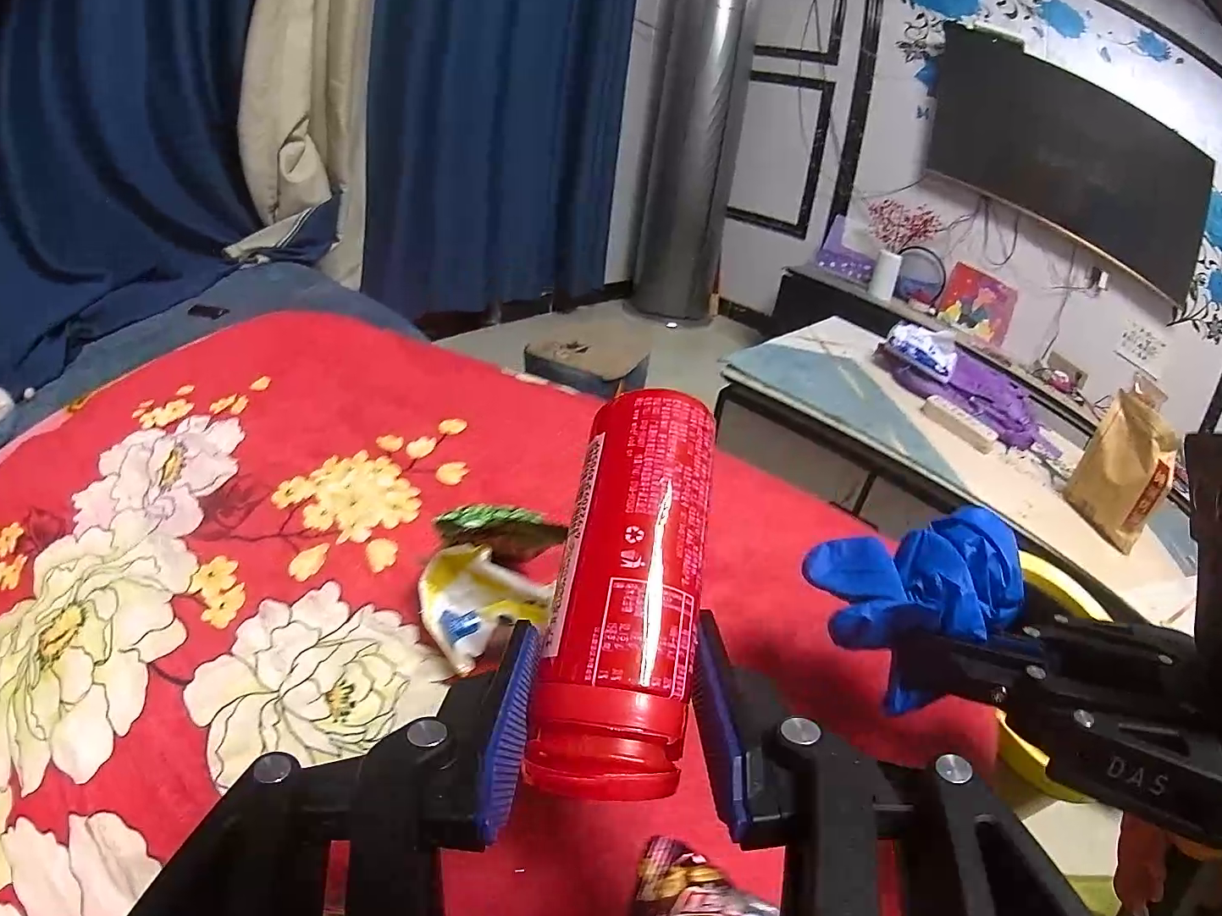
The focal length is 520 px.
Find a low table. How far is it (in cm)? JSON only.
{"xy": [903, 398], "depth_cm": 90.6}
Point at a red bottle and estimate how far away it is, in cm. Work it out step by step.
Pixel: (638, 565)
Edges: (555, 586), (700, 603)
Size in pixels = sqrt((700 - 555)^2 + (603 - 586)^2) = 146 px
Actual size: about 3.1 cm
Distance = focal length * actual size / size in pixels = 520 * 3.1 / 146 = 11.0 cm
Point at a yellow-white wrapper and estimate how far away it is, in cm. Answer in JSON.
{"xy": [470, 602], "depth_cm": 19.6}
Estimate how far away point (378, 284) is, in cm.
155.7
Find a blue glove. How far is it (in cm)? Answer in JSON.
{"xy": [939, 582], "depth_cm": 14.3}
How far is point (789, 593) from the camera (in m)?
0.250
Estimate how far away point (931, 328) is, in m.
1.520
